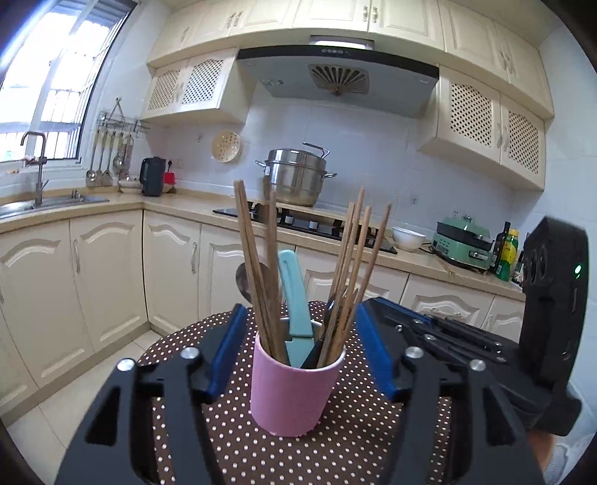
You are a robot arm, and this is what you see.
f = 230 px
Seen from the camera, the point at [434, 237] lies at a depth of one thousand twenty-two millimetres.
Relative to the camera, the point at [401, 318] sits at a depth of one hundred thirty-six millimetres.
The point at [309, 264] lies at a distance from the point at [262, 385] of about six hundred thirty millimetres.
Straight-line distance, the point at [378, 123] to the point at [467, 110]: five hundred forty-three millimetres.
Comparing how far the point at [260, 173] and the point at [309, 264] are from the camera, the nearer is the point at [309, 264].
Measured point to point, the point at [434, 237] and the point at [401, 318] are one thousand eighty-one millimetres apart.
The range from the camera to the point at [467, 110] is seven hundred twenty-three millimetres.
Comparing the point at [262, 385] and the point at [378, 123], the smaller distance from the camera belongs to the point at [262, 385].
